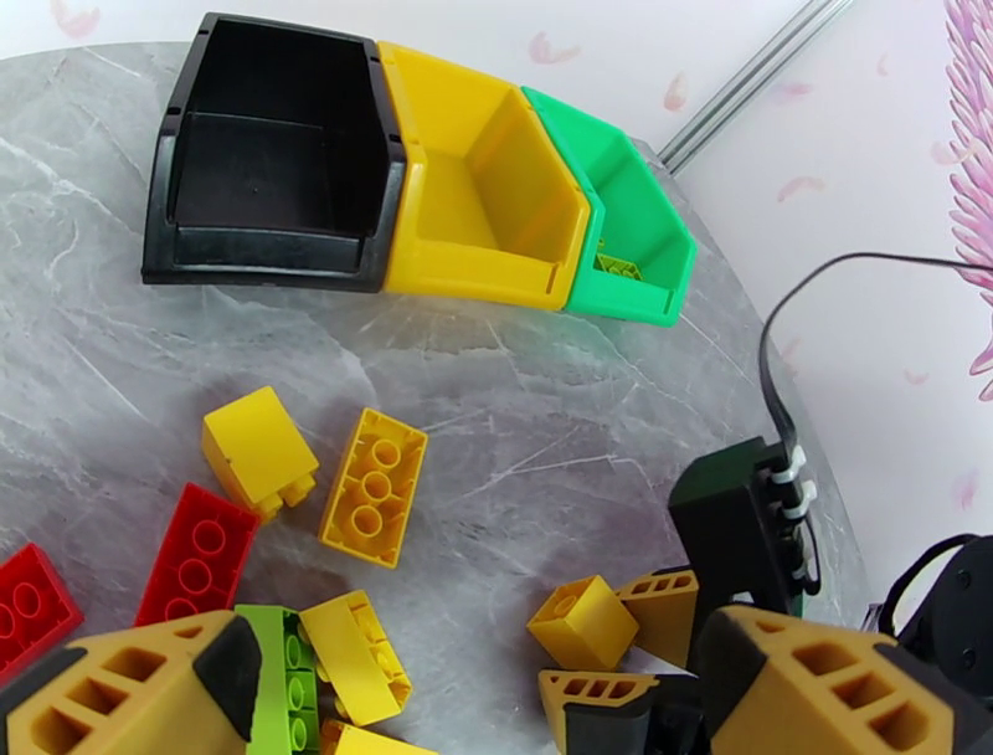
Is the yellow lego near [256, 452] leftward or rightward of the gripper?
Left
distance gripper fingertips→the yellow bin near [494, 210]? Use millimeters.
324 mm
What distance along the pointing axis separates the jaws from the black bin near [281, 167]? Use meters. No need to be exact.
0.27 m
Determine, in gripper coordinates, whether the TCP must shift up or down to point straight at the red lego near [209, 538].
Down
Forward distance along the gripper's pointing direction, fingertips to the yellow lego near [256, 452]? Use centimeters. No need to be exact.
9 cm
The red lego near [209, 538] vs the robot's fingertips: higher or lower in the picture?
Higher
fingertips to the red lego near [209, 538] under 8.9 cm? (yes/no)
No
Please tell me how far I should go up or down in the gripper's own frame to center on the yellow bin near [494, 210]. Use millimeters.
Up 33 mm
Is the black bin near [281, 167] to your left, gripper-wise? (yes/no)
Yes
